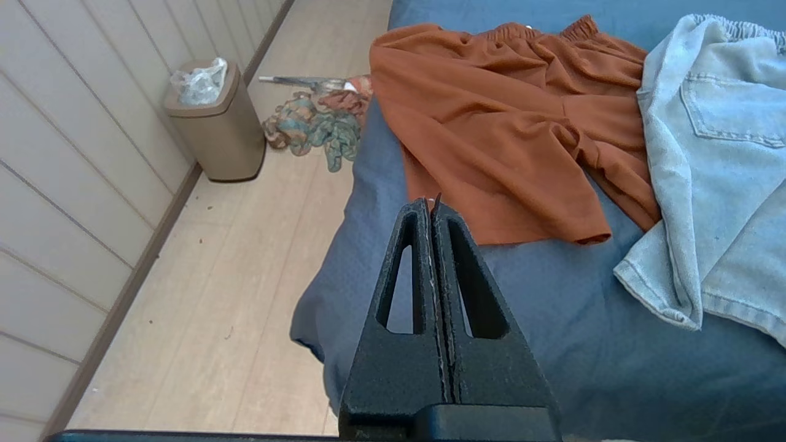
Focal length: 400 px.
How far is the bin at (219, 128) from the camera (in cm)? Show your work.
True span ~ 23.5 cm
Edge pixels: (188, 143), (255, 113)
Apparent span = sqrt((255 - 188)**2 + (143 - 113)**2) = 73 px
Depth = focal length * true span / apparent span = 400 * 23.5 / 73 = 128.8 cm
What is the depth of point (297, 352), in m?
1.058
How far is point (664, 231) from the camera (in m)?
0.418
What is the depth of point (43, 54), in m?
0.826
